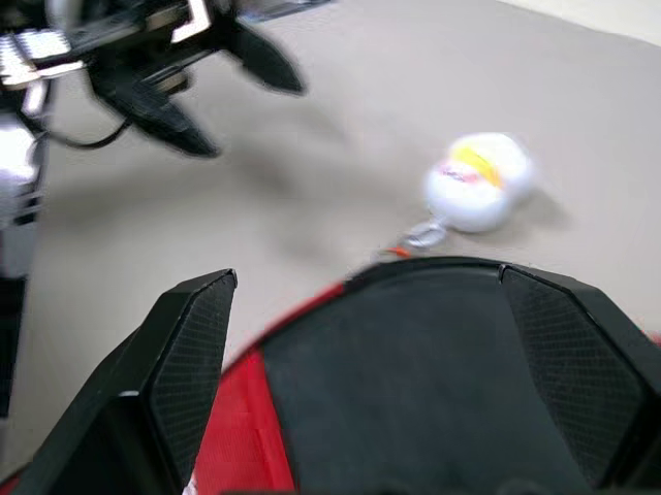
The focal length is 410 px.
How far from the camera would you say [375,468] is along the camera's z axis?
0.15 metres

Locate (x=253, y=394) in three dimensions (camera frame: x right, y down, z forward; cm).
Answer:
(-3.1, 6.3, 17.6)

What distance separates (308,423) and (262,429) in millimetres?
19

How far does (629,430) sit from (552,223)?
202mm

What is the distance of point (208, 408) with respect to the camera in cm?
8.2

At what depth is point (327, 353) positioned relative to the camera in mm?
186

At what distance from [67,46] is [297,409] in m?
0.19

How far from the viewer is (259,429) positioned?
167 mm

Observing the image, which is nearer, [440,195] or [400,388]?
[400,388]

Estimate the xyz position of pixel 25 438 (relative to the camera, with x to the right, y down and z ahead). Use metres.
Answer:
(-0.135, 0.086, 0.180)

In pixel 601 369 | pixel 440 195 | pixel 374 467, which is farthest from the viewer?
pixel 440 195

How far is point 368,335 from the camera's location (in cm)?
19.0

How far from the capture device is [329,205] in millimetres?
262

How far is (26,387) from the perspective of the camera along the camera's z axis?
0.647ft

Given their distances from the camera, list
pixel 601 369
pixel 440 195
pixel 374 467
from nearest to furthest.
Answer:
1. pixel 601 369
2. pixel 374 467
3. pixel 440 195

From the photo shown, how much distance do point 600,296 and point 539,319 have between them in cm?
1.4

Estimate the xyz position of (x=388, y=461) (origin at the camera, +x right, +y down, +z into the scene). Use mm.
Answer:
(24, 82, 155)

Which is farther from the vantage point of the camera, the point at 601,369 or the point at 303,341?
the point at 303,341

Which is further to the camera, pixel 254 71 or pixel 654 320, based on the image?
pixel 254 71

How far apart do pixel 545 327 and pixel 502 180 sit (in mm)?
161

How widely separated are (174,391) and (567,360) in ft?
0.23

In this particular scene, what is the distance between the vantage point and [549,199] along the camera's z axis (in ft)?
0.82

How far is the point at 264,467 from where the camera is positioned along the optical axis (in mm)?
157
